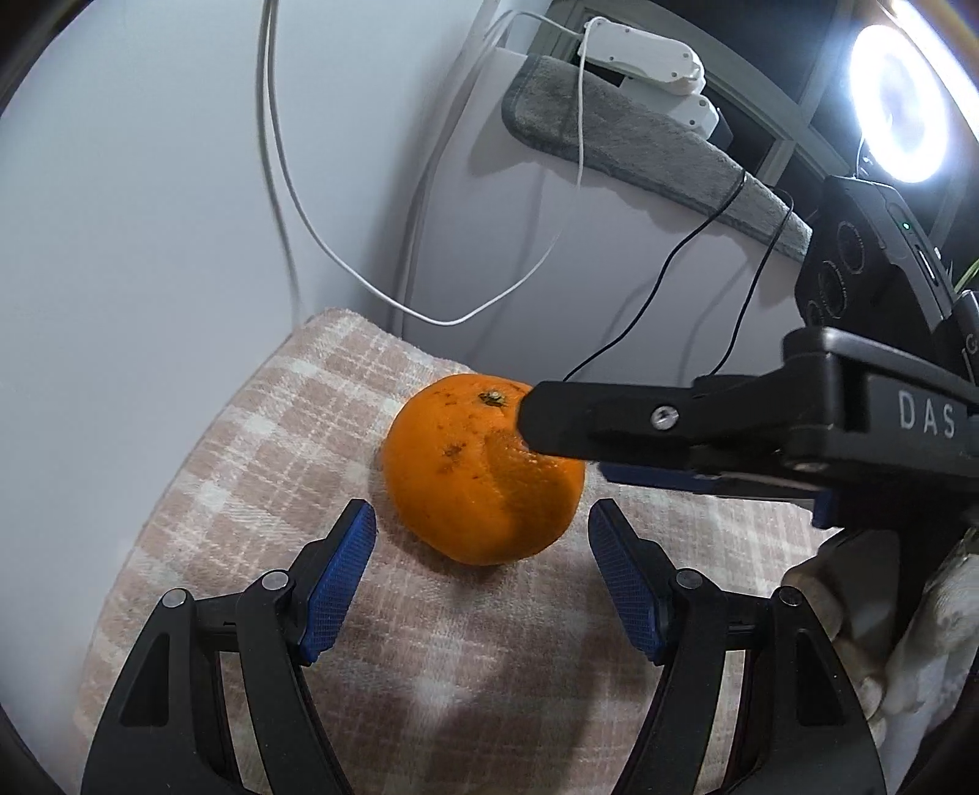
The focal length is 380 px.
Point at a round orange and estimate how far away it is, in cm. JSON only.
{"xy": [467, 487], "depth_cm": 10.6}
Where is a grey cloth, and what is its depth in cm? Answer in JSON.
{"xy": [634, 144], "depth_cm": 23.2}
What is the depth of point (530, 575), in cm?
14.0
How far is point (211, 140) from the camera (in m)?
0.066
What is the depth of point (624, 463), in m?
0.078
